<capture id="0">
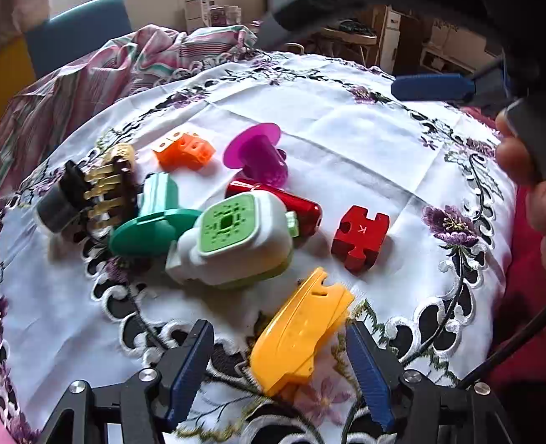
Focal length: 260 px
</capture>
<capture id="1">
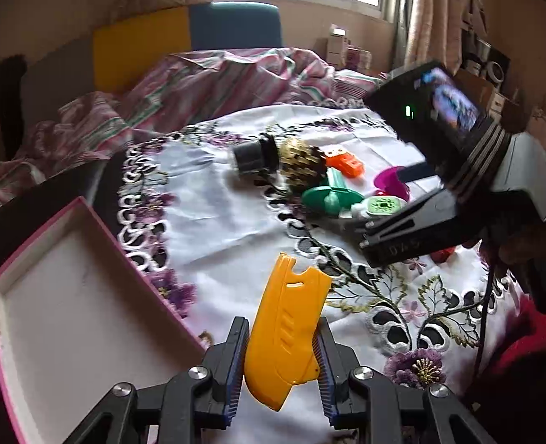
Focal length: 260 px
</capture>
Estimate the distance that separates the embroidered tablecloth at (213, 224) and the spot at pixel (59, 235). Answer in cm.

Approx. 22.1 centimetres.

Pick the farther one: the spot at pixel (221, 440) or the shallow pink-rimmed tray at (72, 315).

The shallow pink-rimmed tray at (72, 315).

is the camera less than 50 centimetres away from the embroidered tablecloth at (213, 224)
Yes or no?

Yes.

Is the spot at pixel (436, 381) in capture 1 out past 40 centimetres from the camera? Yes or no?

No.

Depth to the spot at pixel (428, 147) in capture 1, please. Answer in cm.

Approx. 11.3 centimetres.

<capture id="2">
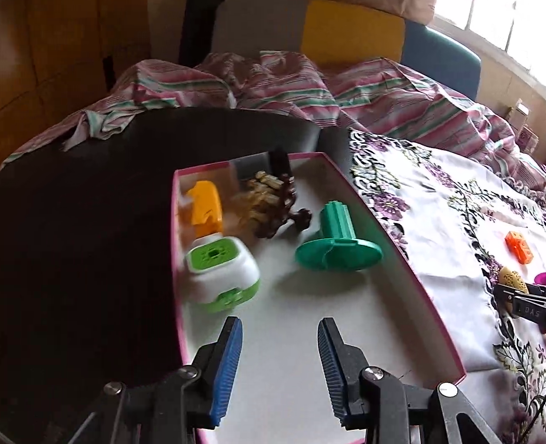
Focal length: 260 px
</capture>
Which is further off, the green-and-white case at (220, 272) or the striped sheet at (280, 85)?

The striped sheet.

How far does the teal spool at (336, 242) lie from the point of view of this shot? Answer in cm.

Approx. 20.6 centimetres.

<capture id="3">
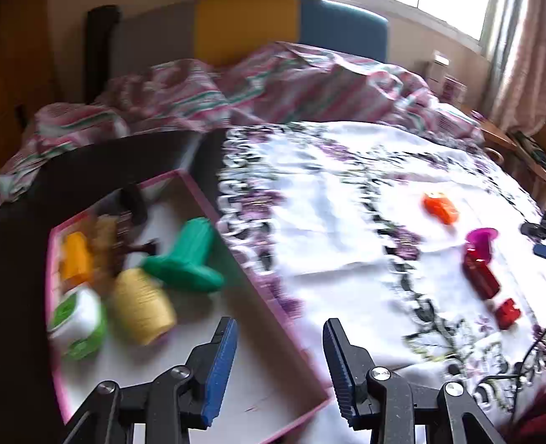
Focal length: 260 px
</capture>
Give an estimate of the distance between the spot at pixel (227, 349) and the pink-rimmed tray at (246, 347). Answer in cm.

Approx. 10.7 centimetres.

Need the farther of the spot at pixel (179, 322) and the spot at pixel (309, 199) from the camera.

The spot at pixel (309, 199).

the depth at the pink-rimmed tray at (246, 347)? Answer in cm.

Approx. 18.3 centimetres.

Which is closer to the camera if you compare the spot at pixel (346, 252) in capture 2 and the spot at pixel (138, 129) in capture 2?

The spot at pixel (346, 252) in capture 2.

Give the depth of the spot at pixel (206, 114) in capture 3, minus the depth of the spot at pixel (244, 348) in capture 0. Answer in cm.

45.9 centimetres.

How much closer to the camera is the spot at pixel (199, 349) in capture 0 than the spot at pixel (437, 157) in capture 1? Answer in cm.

2.4 centimetres.

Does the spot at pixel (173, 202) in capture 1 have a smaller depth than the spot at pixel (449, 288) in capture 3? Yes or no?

No.

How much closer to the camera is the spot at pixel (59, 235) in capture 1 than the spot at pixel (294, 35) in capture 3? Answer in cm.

51.8 centimetres.

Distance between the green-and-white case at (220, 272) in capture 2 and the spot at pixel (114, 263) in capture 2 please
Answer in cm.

Approx. 14.9 centimetres.

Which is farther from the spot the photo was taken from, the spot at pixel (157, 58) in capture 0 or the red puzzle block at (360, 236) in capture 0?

The spot at pixel (157, 58) in capture 0.

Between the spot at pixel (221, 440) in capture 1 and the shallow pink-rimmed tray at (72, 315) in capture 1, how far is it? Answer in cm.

Approx. 18.1 centimetres.

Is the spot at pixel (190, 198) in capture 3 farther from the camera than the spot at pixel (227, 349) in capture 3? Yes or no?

Yes.

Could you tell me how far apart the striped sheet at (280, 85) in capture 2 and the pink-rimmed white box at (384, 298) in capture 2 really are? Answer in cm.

Approx. 62.7 centimetres.

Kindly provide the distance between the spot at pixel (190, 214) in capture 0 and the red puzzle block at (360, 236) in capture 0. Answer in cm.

Approx. 11.3 centimetres.

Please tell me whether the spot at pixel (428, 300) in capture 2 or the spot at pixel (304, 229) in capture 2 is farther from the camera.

The spot at pixel (304, 229) in capture 2.

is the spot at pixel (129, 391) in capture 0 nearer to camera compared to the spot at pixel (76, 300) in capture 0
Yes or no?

Yes.

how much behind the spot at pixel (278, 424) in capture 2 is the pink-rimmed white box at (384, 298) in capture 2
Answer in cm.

Approx. 7.5 centimetres.

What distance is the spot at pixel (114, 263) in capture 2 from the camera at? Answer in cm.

Approx. 22.9 centimetres.

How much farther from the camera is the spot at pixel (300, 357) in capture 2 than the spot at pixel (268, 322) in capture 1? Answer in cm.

6.2 centimetres.

